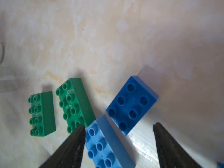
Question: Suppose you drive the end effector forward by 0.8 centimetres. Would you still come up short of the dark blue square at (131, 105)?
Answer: yes

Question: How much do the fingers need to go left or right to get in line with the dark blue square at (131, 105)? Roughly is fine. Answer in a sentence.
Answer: The off-center distance of the dark blue square at (131, 105) from the gripper centerline is 0.01 metres to the right.

